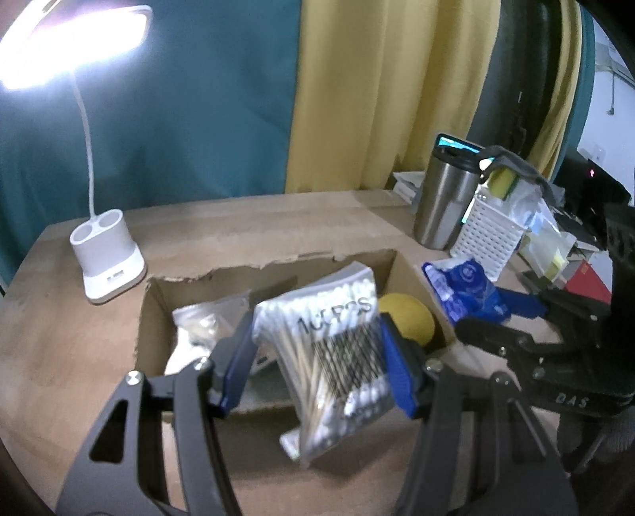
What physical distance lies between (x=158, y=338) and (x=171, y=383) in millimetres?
139

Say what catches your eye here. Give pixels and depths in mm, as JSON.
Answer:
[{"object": "open cardboard box", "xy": [155, 318], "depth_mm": 178}, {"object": "yellow-lidded jar", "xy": [409, 322], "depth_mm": 185}]

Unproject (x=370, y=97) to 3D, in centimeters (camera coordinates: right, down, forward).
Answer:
(9.4, -27.8, 35.2)

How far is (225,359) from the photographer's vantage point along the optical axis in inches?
3.15

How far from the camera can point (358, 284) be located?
0.120 metres

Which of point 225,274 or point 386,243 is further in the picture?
point 386,243

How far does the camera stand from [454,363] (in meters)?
0.222

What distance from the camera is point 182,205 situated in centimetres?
40.9

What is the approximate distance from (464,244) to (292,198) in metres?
0.326

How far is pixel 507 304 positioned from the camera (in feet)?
0.483

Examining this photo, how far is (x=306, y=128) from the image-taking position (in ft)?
1.255

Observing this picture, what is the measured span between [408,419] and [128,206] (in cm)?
56.1

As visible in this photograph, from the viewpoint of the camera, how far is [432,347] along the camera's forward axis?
0.651 ft

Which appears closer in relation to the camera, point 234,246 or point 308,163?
point 234,246

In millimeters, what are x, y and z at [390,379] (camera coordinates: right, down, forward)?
(31, 50, 88)

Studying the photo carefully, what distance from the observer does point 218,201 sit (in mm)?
434

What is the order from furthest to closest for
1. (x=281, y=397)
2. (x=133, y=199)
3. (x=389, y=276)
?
1. (x=133, y=199)
2. (x=389, y=276)
3. (x=281, y=397)

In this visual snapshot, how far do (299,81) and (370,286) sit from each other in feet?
1.181
